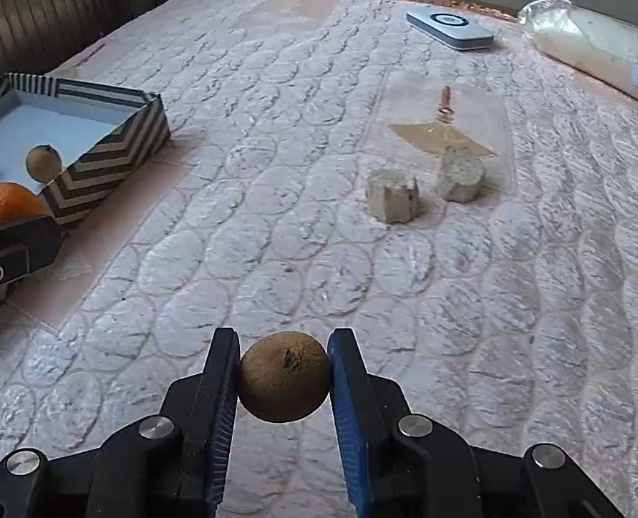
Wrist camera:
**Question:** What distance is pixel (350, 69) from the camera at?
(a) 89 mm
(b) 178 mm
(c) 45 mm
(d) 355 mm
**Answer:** d

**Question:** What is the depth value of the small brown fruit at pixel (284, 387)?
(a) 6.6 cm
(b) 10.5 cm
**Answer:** b

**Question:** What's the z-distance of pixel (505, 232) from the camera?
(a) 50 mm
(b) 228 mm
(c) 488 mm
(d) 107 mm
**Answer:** b

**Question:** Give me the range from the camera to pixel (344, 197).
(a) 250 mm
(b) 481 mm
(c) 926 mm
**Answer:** a

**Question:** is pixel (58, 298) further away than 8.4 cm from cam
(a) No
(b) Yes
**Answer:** b

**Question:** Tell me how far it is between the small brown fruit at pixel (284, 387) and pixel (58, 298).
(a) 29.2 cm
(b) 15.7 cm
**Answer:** b

